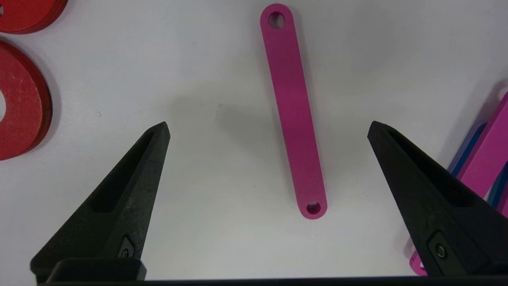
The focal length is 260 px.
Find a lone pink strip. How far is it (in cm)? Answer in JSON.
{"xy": [293, 115], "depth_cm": 14.9}
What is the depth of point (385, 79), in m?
0.150
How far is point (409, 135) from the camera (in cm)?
15.8
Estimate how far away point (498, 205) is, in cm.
16.1
